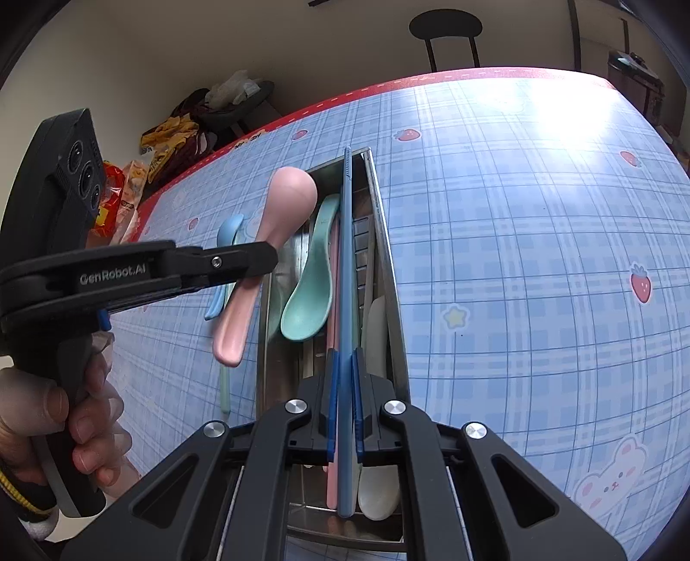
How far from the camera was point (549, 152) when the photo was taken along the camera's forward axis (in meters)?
0.173

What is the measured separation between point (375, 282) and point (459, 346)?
0.076 metres

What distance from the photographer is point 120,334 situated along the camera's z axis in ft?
1.263

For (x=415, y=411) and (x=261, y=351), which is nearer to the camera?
(x=415, y=411)

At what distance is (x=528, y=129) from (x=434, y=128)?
0.357ft

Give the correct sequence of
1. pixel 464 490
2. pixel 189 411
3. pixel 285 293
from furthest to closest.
pixel 189 411
pixel 285 293
pixel 464 490

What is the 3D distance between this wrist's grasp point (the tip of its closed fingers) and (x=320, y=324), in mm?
51

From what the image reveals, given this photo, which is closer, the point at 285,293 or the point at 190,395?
the point at 285,293

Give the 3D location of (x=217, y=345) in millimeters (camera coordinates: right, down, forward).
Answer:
(-62, 28, 118)

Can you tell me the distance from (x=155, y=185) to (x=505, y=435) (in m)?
1.035

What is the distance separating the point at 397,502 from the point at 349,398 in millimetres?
71

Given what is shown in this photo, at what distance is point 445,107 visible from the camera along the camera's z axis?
0.255m

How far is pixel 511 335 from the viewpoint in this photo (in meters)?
0.142

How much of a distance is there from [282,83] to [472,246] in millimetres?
1185

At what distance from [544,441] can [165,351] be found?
0.399 meters

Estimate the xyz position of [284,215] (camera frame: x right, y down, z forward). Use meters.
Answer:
(-0.036, -0.044, 0.157)

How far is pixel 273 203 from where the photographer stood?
6.18 inches

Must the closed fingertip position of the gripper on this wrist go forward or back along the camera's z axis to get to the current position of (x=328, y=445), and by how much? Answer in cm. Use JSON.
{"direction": "back", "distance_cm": 6.1}

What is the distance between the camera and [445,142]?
0.230m

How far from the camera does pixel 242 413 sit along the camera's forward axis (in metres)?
0.201

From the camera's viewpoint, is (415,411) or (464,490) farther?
(415,411)

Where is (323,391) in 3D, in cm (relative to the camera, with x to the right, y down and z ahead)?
(-0.7, 3.8, 9.0)

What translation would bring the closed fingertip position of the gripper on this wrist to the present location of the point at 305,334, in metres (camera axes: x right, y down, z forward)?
(-0.027, -0.005, 0.045)

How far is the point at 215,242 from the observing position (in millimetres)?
326

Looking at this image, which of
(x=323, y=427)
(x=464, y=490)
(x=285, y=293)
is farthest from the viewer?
(x=285, y=293)

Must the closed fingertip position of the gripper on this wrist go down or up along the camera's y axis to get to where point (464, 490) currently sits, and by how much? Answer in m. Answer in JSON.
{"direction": "down", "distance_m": 0.021}

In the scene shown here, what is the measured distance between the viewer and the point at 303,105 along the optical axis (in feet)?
3.296
